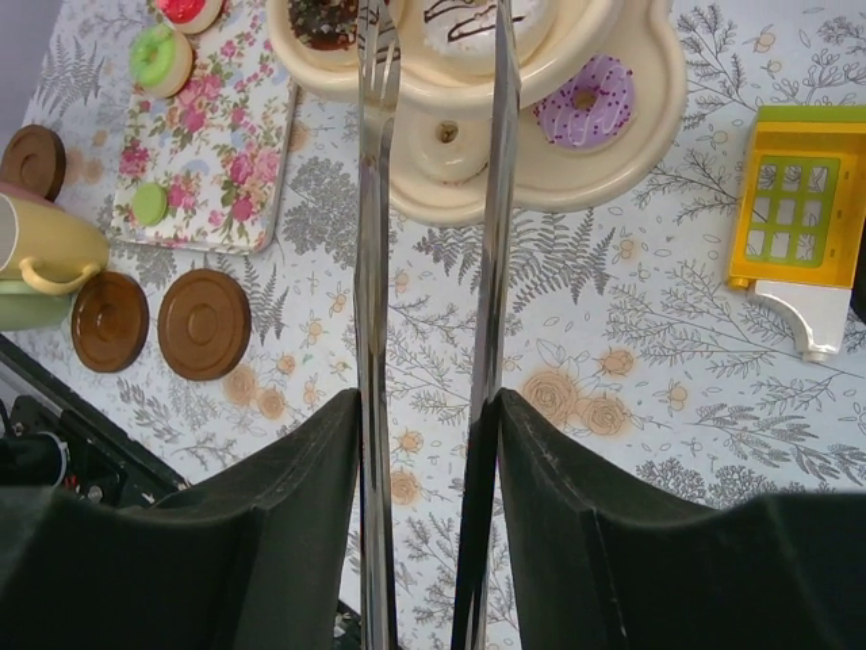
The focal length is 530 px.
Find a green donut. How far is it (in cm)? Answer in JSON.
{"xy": [154, 48], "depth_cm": 53.0}
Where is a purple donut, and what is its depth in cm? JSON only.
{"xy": [573, 127], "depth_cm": 36.5}
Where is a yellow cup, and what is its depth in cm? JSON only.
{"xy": [52, 251], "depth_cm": 51.8}
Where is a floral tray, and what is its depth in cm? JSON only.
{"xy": [209, 142], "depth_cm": 53.4}
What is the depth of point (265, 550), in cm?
6.4
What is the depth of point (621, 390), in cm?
37.5
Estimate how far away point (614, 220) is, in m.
0.384
